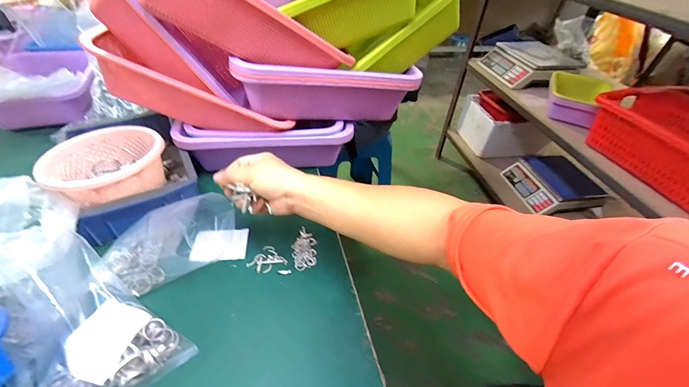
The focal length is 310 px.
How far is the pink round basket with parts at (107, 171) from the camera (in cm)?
45.5
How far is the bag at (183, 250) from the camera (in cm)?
41.4
